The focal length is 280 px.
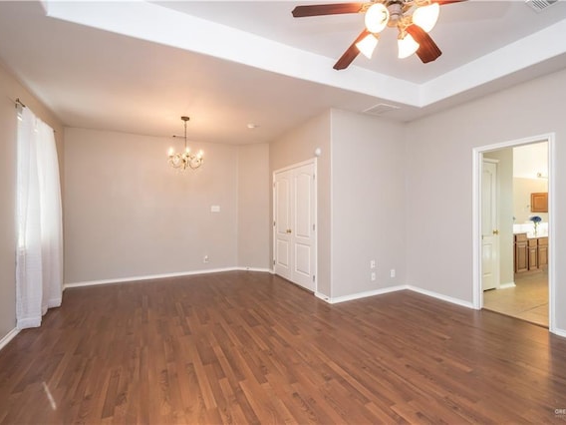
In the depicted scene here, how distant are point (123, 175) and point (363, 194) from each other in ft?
14.8

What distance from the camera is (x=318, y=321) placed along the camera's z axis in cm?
349

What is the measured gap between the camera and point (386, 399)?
2032mm

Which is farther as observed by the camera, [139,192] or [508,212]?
[139,192]

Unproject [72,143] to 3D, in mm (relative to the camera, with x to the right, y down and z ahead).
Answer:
(-3796, -1249, 5281)

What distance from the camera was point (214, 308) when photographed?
13.1 ft

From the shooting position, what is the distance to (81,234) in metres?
5.31

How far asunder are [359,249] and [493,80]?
2.75 meters

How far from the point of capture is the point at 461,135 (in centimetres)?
401

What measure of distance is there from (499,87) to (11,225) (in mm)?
5856

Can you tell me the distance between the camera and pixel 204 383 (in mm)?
2274

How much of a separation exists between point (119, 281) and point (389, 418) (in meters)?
5.27

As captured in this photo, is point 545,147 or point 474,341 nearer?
point 474,341

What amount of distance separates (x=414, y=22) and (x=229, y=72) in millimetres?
1908

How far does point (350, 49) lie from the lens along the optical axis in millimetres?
2308

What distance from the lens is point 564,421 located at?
69.6 inches

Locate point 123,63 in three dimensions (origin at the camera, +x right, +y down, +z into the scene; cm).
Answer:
(-163, -152, 297)

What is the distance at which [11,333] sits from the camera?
3.12m

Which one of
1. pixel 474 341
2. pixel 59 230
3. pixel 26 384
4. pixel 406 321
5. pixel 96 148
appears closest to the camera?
pixel 26 384

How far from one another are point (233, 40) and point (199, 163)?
9.69 ft

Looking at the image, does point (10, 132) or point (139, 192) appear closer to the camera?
point (10, 132)

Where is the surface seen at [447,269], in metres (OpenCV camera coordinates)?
(2.49, 0.87, 4.20)

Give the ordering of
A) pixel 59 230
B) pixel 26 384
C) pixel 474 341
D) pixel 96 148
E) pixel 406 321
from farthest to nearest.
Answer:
1. pixel 96 148
2. pixel 59 230
3. pixel 406 321
4. pixel 474 341
5. pixel 26 384
